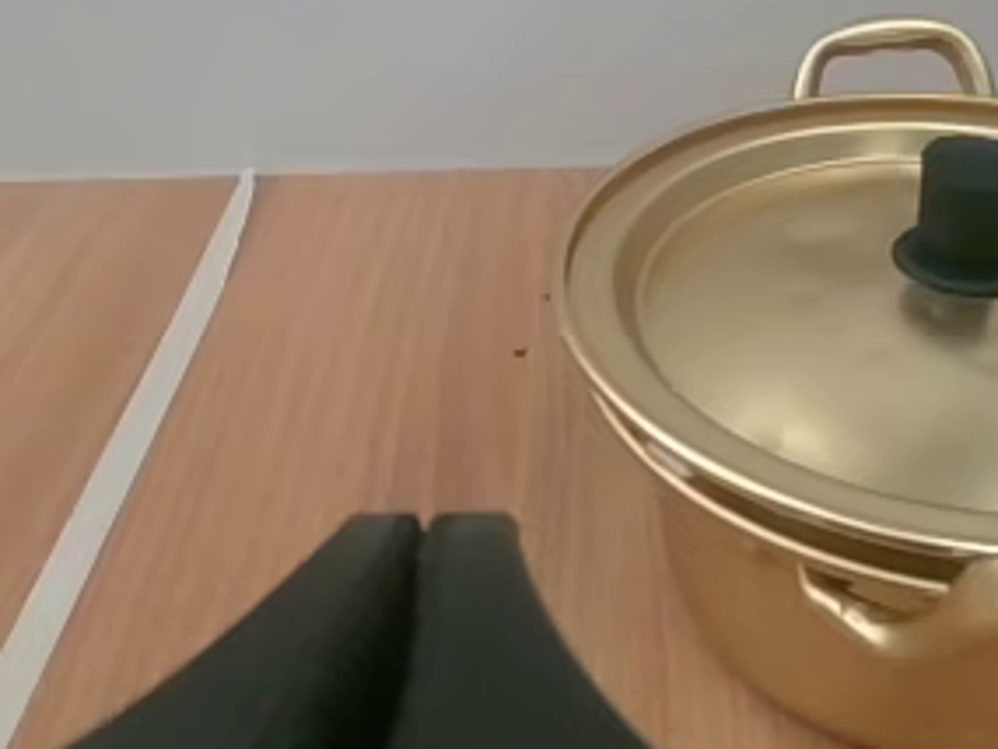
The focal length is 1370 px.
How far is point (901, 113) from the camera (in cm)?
35.0
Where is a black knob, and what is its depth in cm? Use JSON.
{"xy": [975, 183], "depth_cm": 26.5}
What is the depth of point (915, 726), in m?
0.254
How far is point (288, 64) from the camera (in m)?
0.486
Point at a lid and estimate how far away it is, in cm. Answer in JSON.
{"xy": [975, 323], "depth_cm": 26.6}
